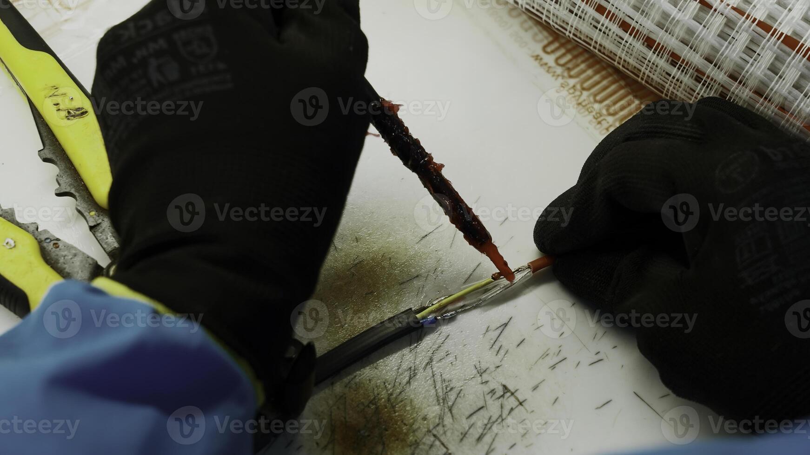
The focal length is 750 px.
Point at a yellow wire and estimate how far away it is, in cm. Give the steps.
Pixel: (454, 298)
Edge pixels: (416, 317), (492, 279)
Size in pixels = sqrt((492 - 416)^2 + (317 - 279)^2) = 85 px
Real size ≈ 3.5 cm
Depth = focal length * real size / size in pixels = 750 * 3.5 / 85 = 30.9 cm
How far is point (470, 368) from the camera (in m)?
0.306
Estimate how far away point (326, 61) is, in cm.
24.6
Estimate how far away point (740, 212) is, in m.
0.258
